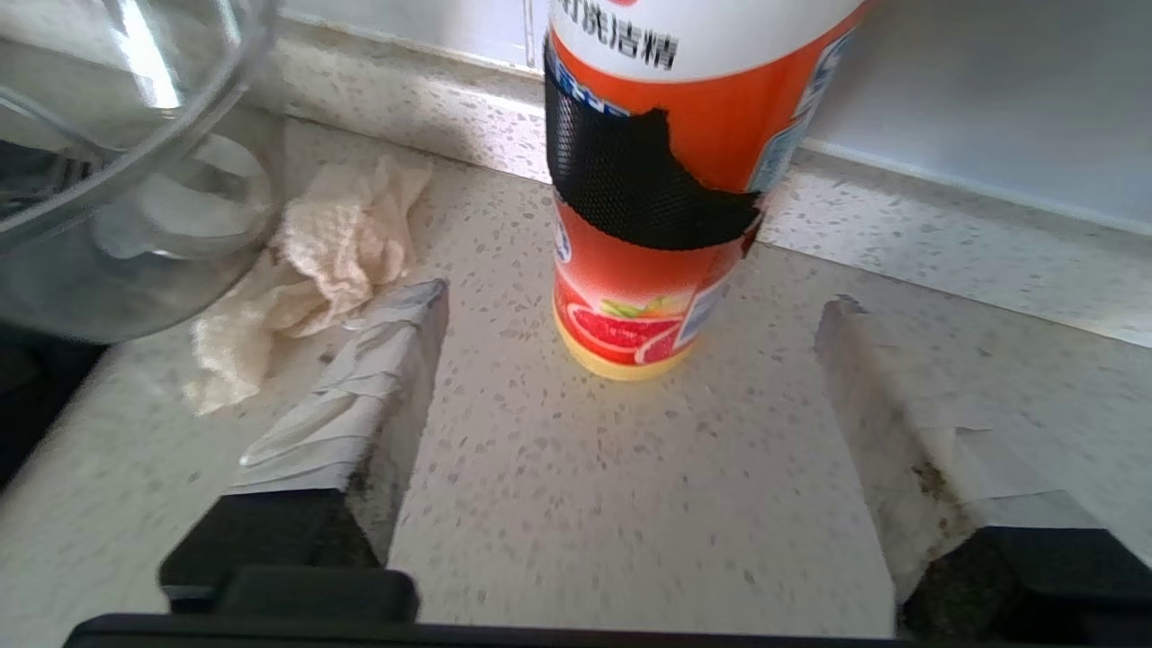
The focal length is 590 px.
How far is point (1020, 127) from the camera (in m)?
0.177
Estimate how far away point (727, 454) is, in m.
0.204
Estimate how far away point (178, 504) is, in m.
0.188
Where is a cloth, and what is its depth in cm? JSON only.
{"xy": [342, 253], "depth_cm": 21.6}
